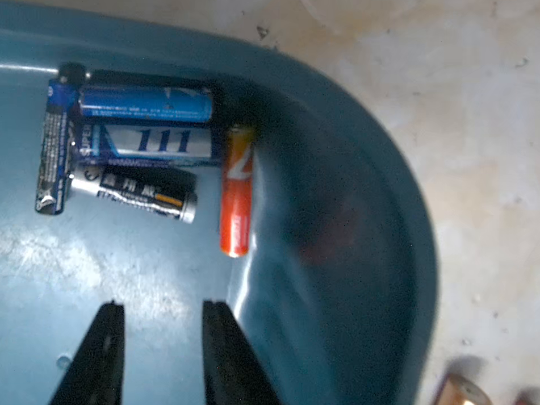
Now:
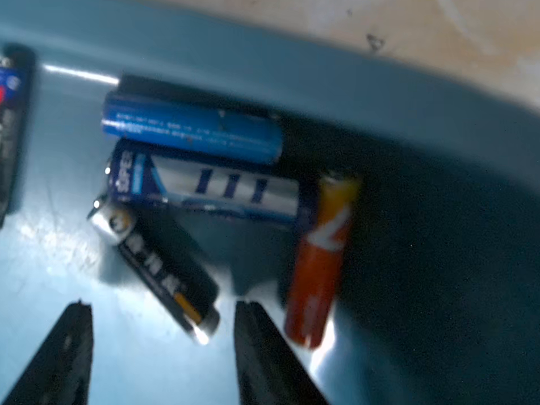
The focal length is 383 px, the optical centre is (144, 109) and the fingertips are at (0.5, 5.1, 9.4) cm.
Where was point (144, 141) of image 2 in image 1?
[112, 117]
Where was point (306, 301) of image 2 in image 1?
[232, 221]
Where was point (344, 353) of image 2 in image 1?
[262, 255]
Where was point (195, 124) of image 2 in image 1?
[148, 101]
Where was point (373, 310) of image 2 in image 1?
[277, 219]
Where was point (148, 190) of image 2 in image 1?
[104, 151]
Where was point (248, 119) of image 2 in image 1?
[187, 94]
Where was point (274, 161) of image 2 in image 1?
[206, 121]
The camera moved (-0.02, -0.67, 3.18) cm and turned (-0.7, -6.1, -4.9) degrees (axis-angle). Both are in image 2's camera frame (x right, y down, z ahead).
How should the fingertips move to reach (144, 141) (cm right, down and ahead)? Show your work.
Match in image 1: (112, 117)
Lens distortion: small
Corrected for the turn = (112, 117) rotated by (0.7, 6.1, 4.9) degrees = (152, 111)
Shift in y = 111 - 141 = -30 px
Pixels from centre = 111 - 109 = 2 px
Depth = (focal length × move down - pixels from centre × move ahead) / shift = (383 × (-0.67) - 2 × 3.18) / (-30) = (-256.61 - 6.36) / (-30) = -262.97 / (-30) = 8.8 cm
Right of the camera = (x - centre x) × depth / focal length = (144 - 144) × 8.8 / 383 = 0.0 cm
Down from the camera = (y - centre y) × depth / focal length = (141 - 109) × 8.8 / 383 = 0.7 cm
From the fingertips = (right, down, depth) - fingertips = (0.0, 0.7, 8.8) - (0.5, 5.1, 9.4) = (-0.5, -4.4, -0.6) cm
If I closed now, would that point be between the fingertips? no
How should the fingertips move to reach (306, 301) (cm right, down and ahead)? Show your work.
Match in image 1: (232, 221)
Lens distortion: small
Corrected for the turn = (232, 221) rotated by (0.7, 6.1, 4.9) degrees = (266, 228)
Shift in y = 228 - 301 = -73 px
Pixels from centre = 228 - 109 = 119 px
Depth = (focal length × move down - pixels from centre × move ahead) / shift = (383 × (-0.67) - 119 × 3.18) / (-73) = (-256.61 - 378.42) / (-73) = -635.03 / (-73) = 8.7 cm
Right of the camera ≈ 3.7 cm
Down from the camera ≈ 4.1 cm
From the fingertips = (right, down, depth) - fingertips = (3.7, 4.1, 8.7) - (0.5, 5.1, 9.4) = (3.2, -1.0, -0.7) cm
If I closed now, would that point be between the fingertips? maybe
